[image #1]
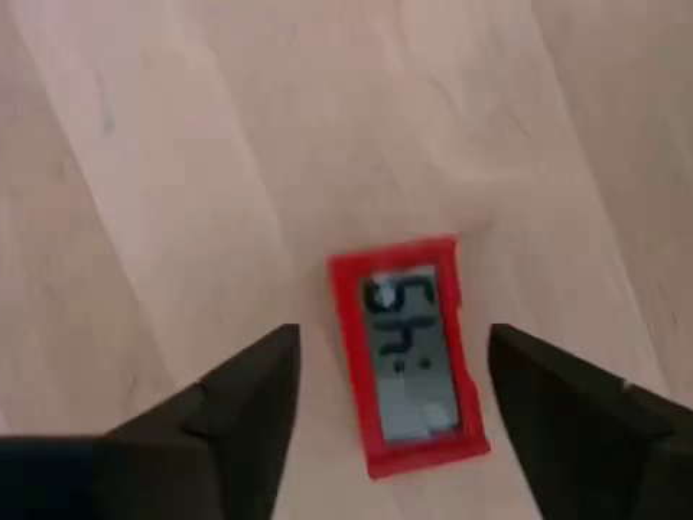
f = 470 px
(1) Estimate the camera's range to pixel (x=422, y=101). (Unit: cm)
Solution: ~14.2 cm.
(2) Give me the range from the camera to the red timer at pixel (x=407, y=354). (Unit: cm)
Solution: ~13.5 cm.
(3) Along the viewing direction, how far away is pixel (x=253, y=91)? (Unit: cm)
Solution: ~13.9 cm.
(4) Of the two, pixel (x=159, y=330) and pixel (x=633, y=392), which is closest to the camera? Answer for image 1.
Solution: Pixel (x=633, y=392).
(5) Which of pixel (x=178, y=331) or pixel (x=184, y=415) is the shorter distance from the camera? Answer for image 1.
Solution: Pixel (x=184, y=415).
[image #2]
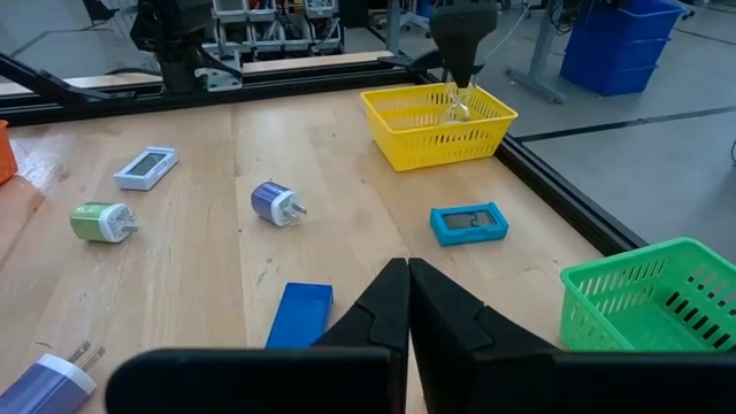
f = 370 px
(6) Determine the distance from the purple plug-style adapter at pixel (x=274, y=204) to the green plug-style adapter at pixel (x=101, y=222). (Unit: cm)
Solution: ~14.4 cm.
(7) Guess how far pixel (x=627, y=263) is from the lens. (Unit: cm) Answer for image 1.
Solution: ~14.7 cm.
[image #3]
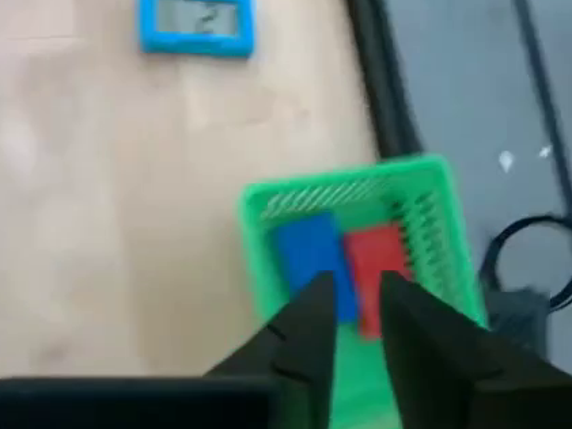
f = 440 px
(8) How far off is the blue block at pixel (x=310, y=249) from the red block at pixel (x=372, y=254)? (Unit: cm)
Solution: ~3.6 cm.
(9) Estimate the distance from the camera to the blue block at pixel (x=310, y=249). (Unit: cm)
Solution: ~24.5 cm.
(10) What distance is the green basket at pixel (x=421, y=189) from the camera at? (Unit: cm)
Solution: ~24.2 cm.
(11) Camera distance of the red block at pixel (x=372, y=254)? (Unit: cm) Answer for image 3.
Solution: ~24.9 cm.
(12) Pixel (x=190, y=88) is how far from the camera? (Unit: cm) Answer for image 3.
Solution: ~25.8 cm.
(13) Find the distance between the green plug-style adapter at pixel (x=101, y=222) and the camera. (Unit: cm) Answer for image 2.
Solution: ~31.1 cm.
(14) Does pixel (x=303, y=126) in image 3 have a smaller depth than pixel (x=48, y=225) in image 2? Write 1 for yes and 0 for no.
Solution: 1
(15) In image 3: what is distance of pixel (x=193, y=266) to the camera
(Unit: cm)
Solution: ~24.7 cm.
